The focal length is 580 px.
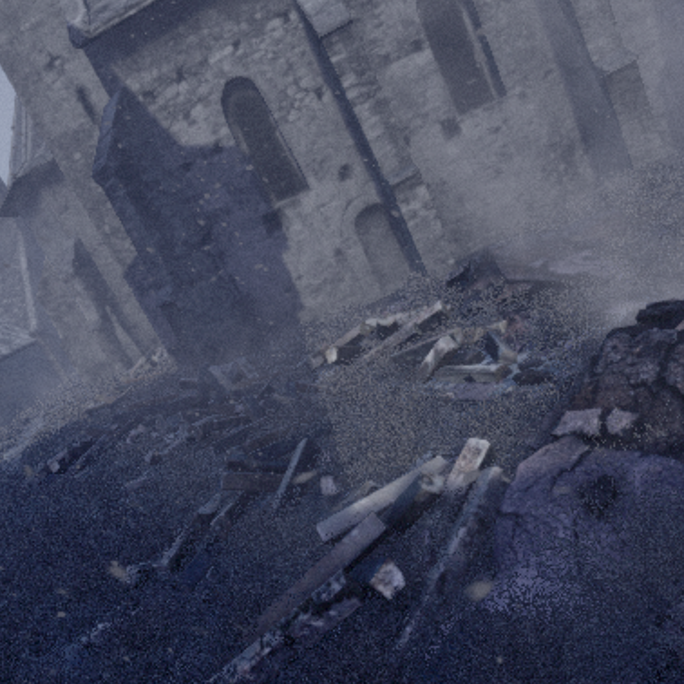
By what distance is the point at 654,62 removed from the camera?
41.9 feet

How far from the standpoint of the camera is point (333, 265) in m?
13.2

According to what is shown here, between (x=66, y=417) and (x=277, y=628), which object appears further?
(x=66, y=417)

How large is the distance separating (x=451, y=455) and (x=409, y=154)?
7.96 meters

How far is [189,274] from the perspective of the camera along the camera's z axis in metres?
12.2

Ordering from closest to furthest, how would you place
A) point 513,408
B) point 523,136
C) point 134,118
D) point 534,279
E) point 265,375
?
point 513,408, point 534,279, point 265,375, point 134,118, point 523,136

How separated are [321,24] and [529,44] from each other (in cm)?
435

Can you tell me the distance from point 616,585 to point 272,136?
38.7ft

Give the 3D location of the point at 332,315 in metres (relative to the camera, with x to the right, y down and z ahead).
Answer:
(-0.24, -0.51, 12.39)

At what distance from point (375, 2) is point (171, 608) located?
1185 cm

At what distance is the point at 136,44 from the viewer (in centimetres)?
1197

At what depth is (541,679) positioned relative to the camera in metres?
2.45

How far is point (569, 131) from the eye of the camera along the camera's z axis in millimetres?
12937

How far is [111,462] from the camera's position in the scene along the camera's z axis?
10130 mm

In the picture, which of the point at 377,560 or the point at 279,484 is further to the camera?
the point at 279,484

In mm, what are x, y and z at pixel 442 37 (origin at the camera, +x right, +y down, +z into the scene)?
(2013, -6185, 12737)

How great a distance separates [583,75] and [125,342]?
48.5 ft

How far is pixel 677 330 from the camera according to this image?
13.2ft

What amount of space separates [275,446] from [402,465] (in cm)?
164

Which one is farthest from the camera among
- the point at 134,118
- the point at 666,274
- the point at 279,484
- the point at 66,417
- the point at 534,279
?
the point at 66,417

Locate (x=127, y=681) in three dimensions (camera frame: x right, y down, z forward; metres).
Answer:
(-1.56, 2.46, 3.89)

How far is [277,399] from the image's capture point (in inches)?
291

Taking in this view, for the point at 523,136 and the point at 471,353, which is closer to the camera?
the point at 471,353
